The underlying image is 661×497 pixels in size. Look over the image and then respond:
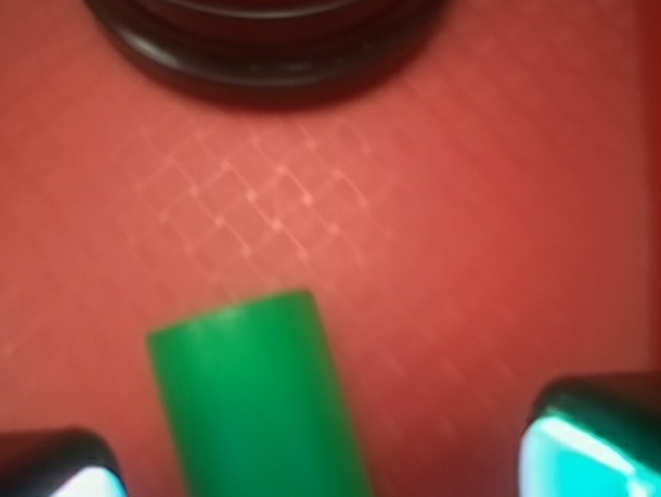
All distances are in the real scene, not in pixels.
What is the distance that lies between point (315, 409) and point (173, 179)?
66 mm

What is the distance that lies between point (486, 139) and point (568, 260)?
3.6 centimetres

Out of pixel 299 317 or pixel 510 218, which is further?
pixel 510 218

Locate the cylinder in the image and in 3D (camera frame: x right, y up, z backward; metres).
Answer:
(279, 473), at (-0.009, -0.038, -0.088)

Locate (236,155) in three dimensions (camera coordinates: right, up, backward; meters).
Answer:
(-0.023, 0.022, -0.128)

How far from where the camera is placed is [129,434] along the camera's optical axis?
0.117m

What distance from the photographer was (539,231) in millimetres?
128

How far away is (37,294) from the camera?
4.77 inches

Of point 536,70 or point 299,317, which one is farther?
point 536,70

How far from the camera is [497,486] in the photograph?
0.384ft

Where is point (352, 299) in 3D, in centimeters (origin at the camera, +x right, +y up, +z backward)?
(0.5, -1.2, -12.3)

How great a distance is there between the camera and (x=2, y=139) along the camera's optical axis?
0.417ft

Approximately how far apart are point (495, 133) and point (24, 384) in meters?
0.126

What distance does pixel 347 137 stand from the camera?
0.130 metres

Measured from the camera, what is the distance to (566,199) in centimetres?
13.0

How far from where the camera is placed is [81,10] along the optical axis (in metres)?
0.133

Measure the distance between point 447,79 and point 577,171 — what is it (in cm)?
4.0

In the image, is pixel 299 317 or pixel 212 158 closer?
pixel 299 317
